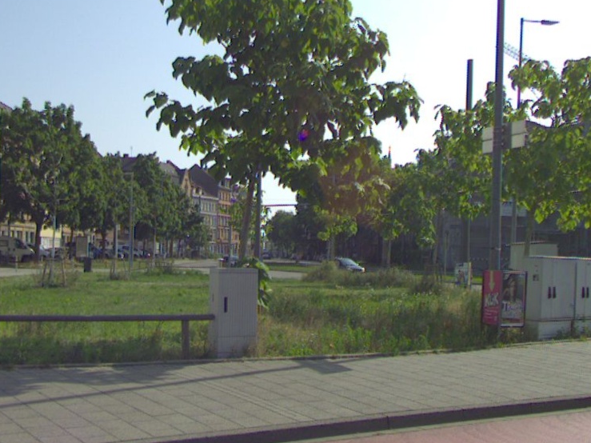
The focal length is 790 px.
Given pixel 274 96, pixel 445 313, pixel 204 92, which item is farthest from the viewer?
pixel 445 313

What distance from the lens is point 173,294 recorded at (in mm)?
22924

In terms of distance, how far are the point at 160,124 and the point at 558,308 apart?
7.55 meters

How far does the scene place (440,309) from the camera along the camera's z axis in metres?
16.3

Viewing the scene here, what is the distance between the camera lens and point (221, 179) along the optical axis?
12221 mm

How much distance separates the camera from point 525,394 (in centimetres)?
901

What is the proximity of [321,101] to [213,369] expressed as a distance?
460cm

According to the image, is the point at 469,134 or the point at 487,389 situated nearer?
the point at 487,389

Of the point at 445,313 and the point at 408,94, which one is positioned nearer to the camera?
the point at 408,94

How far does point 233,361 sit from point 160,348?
1.09 metres

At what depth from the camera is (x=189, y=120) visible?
13.4 m

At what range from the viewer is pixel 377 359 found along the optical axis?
10.7 meters

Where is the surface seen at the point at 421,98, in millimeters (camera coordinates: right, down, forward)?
(1864, -1782, 12731)

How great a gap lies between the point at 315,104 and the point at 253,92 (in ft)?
2.86

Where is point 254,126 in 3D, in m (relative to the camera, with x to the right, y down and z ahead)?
(-0.64, -1.39, 12.25)

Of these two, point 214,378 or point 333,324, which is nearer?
point 214,378

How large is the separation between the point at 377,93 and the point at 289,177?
1.79 m

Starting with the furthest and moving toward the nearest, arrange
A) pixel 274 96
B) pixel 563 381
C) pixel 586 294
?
pixel 586 294 > pixel 274 96 > pixel 563 381

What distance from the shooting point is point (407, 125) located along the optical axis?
498 inches

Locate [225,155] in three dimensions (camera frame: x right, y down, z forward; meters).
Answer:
(-1.30, -1.18, 14.74)

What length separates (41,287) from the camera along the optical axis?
2442 cm

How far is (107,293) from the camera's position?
22807mm

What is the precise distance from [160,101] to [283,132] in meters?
2.21
